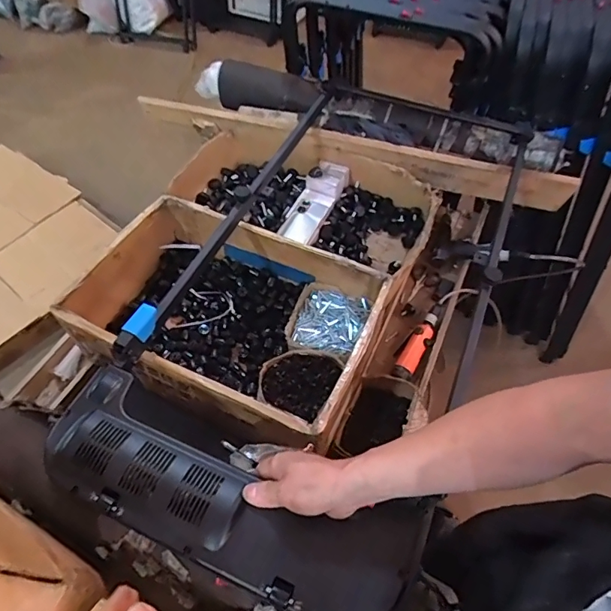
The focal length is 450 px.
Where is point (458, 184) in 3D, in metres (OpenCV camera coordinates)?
(0.380, -0.301, 1.123)

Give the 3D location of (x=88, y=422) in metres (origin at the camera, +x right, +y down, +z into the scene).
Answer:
(-0.287, 0.155, 0.599)

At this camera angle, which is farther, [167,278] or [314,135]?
[314,135]

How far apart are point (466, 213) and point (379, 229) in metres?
0.301

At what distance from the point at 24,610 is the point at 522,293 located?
1.511 metres

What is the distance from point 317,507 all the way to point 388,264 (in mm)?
686

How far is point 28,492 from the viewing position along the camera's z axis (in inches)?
24.03

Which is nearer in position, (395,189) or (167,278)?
(167,278)

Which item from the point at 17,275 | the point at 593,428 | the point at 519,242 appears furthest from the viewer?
the point at 17,275

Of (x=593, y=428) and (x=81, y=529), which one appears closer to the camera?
(x=593, y=428)

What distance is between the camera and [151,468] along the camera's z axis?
0.573m

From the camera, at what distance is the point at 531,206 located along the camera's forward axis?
1.122 m

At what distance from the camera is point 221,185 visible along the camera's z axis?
1.210 metres

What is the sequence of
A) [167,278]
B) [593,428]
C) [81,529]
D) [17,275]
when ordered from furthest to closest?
1. [17,275]
2. [167,278]
3. [81,529]
4. [593,428]

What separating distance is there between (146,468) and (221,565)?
0.150m

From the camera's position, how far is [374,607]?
49.2cm

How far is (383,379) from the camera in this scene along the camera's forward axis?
86.3 cm

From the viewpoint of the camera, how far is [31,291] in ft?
5.801

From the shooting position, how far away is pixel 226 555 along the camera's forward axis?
20.52 inches

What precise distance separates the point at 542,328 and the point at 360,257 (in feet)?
3.198

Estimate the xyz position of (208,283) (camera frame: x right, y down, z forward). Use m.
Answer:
(-0.214, -0.049, 0.992)

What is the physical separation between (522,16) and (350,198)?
0.733 m

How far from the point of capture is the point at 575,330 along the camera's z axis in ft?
5.542
